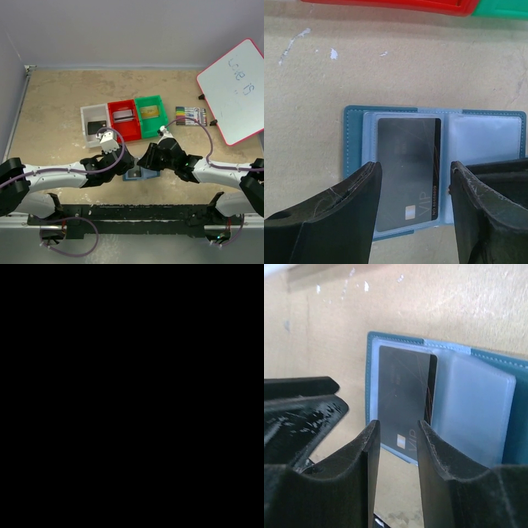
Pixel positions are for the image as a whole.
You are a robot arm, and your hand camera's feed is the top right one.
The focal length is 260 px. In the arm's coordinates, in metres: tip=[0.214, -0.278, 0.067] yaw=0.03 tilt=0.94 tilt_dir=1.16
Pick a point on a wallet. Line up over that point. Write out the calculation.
Wallet: pixel (353, 140)
Spot straight below the gripper: (385, 157)
Gap right in the picture ≈ -0.022 m
Gap up in the picture ≈ 0.013 m
Picture right, in the arm's axes = (cos(yaw), sin(yaw)) = (cos(0.03), sin(0.03)) = (1.000, 0.030)
Picture up, in the arm's axes = (-sin(yaw), cos(yaw)) = (-0.030, 1.000)
Move = gap right × picture right + gap up × picture up = -0.022 × (1.000, 0.030) + 0.013 × (-0.030, 1.000) = (-0.022, 0.012) m
Target = tip + move = (0.214, -0.278) + (-0.022, 0.012) = (0.192, -0.266) m
Length of the move = √((-0.022)² + 0.012²) = 0.025 m
Lined up before moving (within 0.02 m)? 0.025 ≥ 0.02, so no
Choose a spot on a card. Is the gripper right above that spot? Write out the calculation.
Card: pixel (407, 163)
Spot straight below the gripper: (385, 157)
Gap right in the picture ≈ 0.018 m
Gap up in the picture ≈ -0.006 m
Picture right, in the arm's axes = (cos(yaw), sin(yaw)) = (cos(0.03), sin(0.03)) = (1.000, 0.030)
Picture up, in the arm's axes = (-sin(yaw), cos(yaw)) = (-0.030, 1.000)
Move = gap right × picture right + gap up × picture up = 0.018 × (1.000, 0.030) + (-0.006) × (-0.030, 1.000) = (0.018, -0.005) m
Target = tip + move = (0.214, -0.278) + (0.018, -0.005) = (0.232, -0.283) m
Length of the move = √(0.018² + (-0.005)²) = 0.019 m
Lined up (within 0.02 m)? 0.019 < 0.02, so yes
